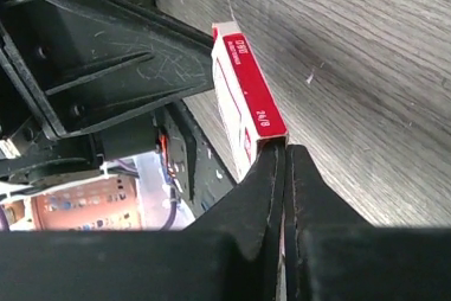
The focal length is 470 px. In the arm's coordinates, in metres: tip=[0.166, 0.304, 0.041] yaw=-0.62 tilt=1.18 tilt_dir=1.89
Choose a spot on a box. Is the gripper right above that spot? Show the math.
Box: pixel (252, 119)
Going straight down, the gripper lands at: (365, 136)
Offset right in the picture ≈ -0.001 m
Offset up in the picture ≈ 0.014 m
Picture right, in the arm's axes = (cos(yaw), sin(yaw)) = (cos(-0.62), sin(-0.62)) = (0.814, -0.581)
Picture up, in the arm's axes = (-sin(yaw), cos(yaw)) = (0.581, 0.814)
Move = offset right × picture right + offset up × picture up = -0.001 × (0.814, -0.581) + 0.014 × (0.581, 0.814) = (0.007, 0.012) m
Goal = tip + move = (0.166, 0.304) + (0.007, 0.012) = (0.173, 0.316) m
Distance to move = √(0.007² + 0.012²) = 0.014 m
Lined up (within 0.02 m)? 0.014 < 0.02, so yes
